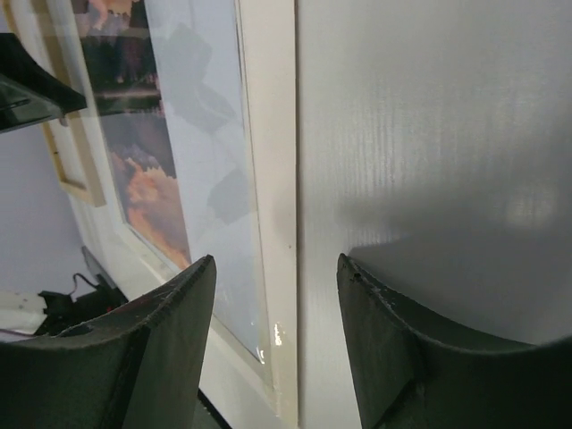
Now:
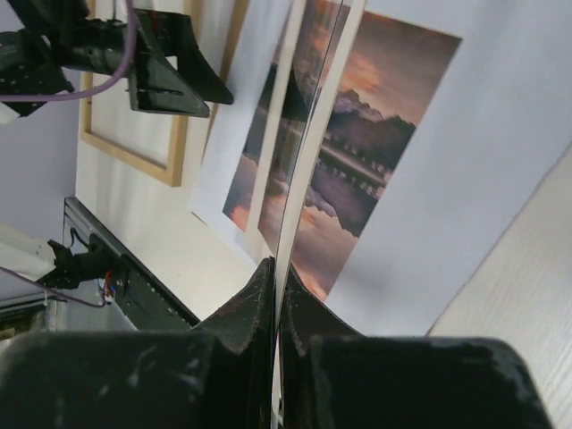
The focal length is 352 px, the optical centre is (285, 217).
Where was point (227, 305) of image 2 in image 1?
on the gripper
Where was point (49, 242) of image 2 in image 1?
[40, 293]
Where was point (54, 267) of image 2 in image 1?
[45, 316]
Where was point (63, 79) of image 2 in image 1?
out of view
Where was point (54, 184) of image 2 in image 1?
[68, 238]
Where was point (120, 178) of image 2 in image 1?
[88, 215]
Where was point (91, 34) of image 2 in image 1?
out of view
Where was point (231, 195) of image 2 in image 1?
[121, 198]
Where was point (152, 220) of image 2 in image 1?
[110, 248]
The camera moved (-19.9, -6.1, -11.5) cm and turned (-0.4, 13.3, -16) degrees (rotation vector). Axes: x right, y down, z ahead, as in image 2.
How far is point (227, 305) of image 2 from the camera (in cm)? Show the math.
Same point in image 1: it moves with the camera, so can't triangulate
Depth ≈ 9.5 cm
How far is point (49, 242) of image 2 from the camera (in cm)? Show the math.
Same point in image 1: (40, 293)
Lens distortion: small
Corrected for the turn = (40, 293) rotated by (0.4, -13.3, 16) degrees = (-122, 208)
Disparity in x = -122 - 49 = -171 px
Pixels from centre = -122 - 285 = -407 px
Depth = (focal length × move right - pixels from centre × move ahead) / disparity = (352 × (-19.9) - (-407) × (-11.5)) / (-171) = (-7004.8 - 4680.5) / (-171) = -11685.3 / (-171) = 68.3 cm
